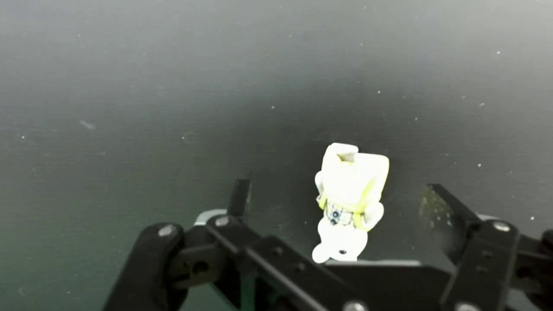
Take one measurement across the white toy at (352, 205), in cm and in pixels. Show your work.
Physical size ~ 4.3 cm
Edges: (316, 201), (383, 209)
Apparent size = sqrt((383 - 316)**2 + (209 - 201)**2) = 67 px
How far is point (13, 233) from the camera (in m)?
0.26
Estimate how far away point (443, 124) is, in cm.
19.7
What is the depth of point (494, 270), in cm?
8.6
